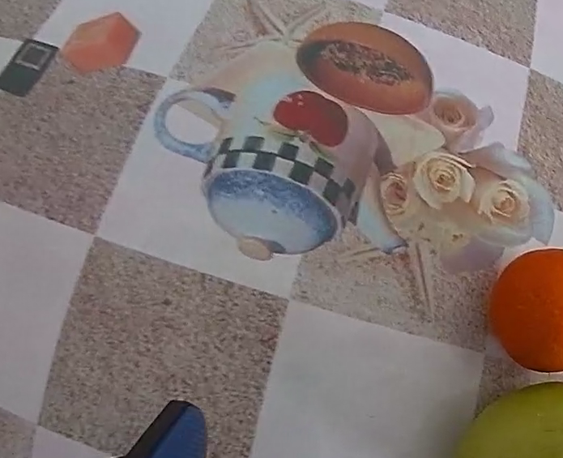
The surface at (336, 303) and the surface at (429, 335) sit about 3 cm from each other.
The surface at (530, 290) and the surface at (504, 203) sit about 5 cm from each other.
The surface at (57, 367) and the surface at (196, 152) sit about 8 cm from each other.
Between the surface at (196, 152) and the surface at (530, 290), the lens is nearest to the surface at (530, 290).
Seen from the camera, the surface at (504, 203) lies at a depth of 17 cm.
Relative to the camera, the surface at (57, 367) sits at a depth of 14 cm.
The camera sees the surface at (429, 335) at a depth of 15 cm.
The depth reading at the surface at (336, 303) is 15 cm.
